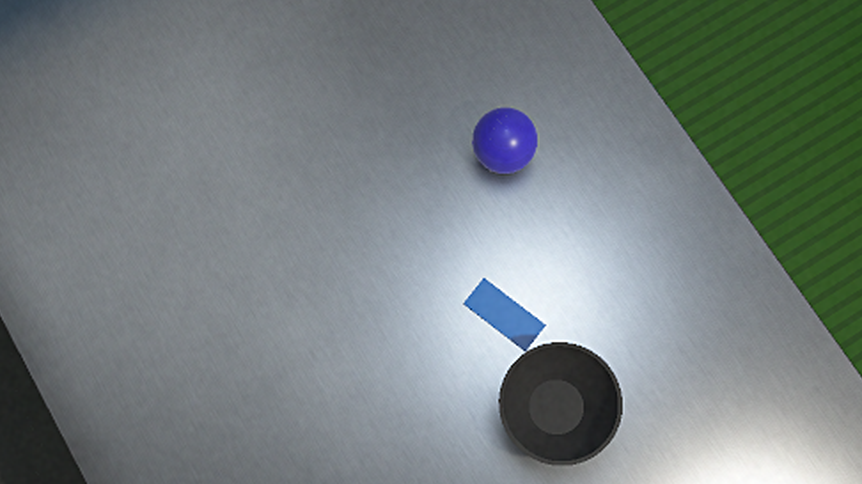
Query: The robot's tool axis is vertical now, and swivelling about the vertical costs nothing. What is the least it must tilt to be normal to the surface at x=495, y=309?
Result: About 0°
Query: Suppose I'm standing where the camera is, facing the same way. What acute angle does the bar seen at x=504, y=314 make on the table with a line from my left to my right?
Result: About 39°
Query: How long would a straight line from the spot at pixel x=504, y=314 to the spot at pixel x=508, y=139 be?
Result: About 0.15 m
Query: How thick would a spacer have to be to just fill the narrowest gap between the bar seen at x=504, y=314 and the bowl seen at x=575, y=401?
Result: About 0.02 m
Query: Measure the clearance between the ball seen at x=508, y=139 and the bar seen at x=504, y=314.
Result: About 0.09 m
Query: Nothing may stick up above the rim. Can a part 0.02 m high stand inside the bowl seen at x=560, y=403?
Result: Yes
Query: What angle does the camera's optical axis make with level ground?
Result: About 74°
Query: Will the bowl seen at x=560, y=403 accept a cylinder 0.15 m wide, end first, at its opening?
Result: No
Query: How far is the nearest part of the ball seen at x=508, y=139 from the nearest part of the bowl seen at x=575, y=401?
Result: About 0.15 m
